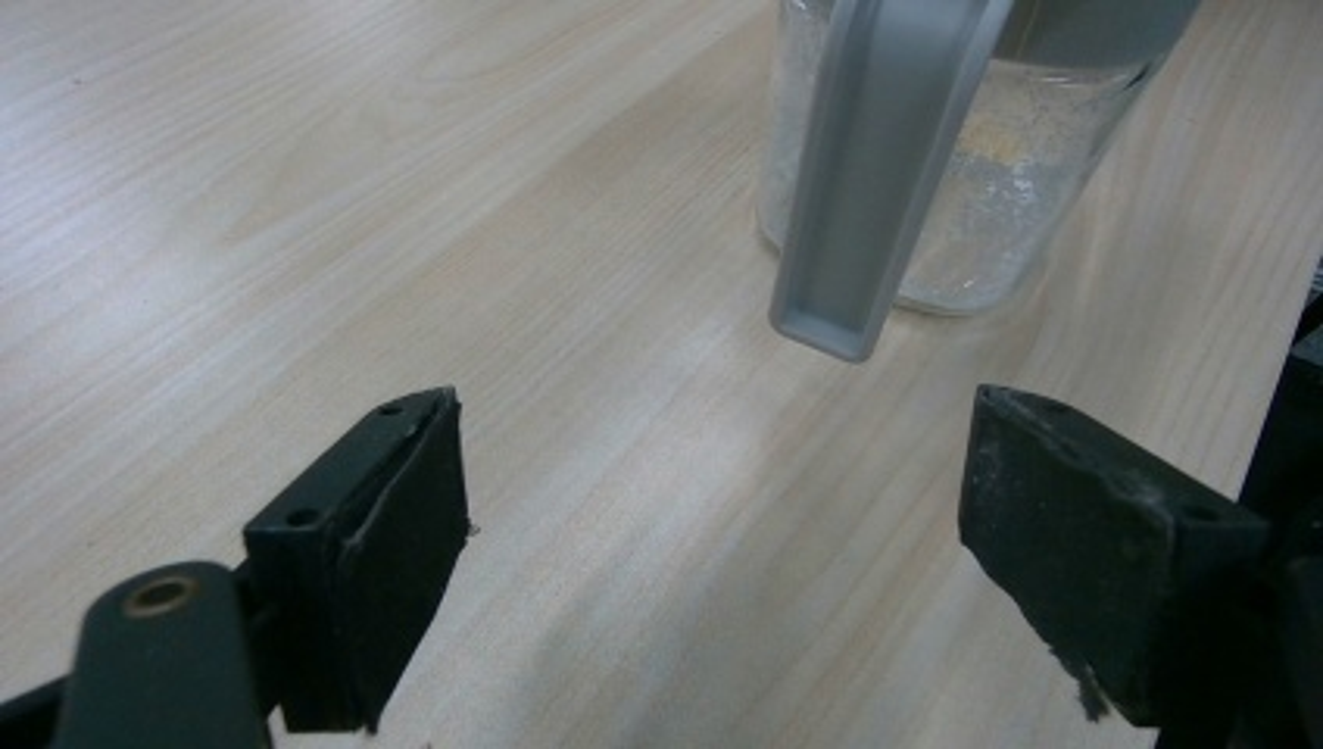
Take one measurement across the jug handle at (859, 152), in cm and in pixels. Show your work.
Real size ≈ 2.2 cm
Opposite edges: (808, 132), (935, 183)
Apparent size = √((935 - 808)² + (183 - 132)²) = 137 px
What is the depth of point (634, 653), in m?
0.128
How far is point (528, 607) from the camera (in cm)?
13.3
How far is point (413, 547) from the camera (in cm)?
7.9
